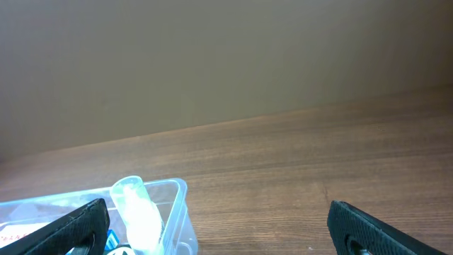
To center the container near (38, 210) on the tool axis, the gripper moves 26.0 cm to the left and 16.6 cm down.
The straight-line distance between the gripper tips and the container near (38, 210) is 35.0 cm.
